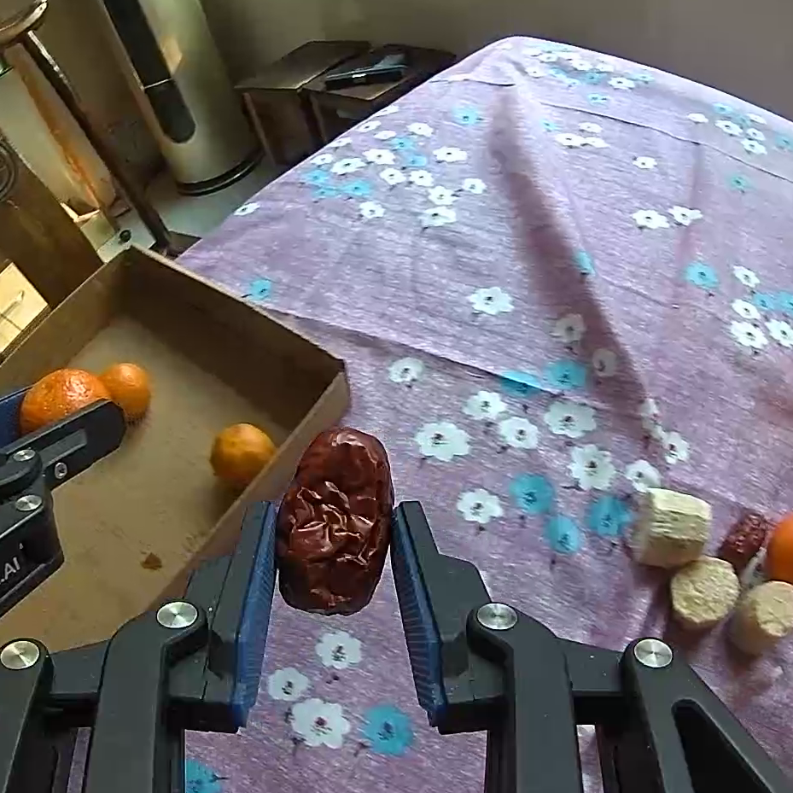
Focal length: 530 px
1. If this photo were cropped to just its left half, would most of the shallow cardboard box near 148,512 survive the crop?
Yes
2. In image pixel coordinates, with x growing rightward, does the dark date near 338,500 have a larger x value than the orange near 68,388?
Yes
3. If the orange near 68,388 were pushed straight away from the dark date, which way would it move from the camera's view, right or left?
Left
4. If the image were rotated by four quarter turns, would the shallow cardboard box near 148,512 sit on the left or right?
Left
